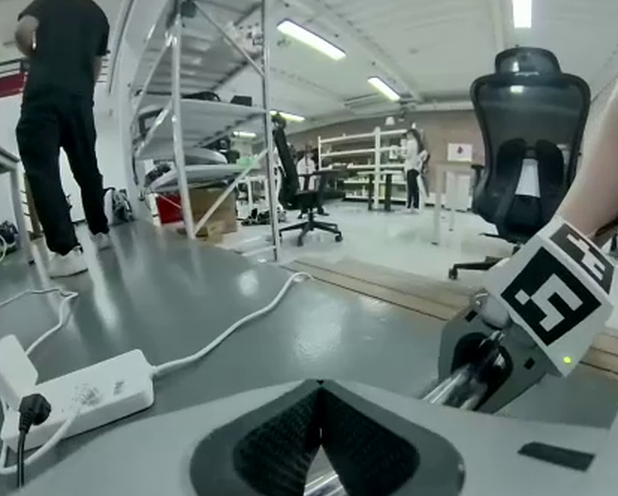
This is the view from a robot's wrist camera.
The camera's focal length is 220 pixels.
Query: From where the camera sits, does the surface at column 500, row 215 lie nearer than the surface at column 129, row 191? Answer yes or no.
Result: Yes
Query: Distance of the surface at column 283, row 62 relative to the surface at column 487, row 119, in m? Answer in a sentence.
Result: My estimate is 4.22 m.
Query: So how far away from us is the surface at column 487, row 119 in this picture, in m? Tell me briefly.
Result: 0.81 m or so.
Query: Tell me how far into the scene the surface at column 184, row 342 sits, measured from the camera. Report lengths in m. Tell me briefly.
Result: Approximately 0.31 m.
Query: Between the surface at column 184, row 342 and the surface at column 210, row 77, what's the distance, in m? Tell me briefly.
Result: Estimated: 2.00 m.
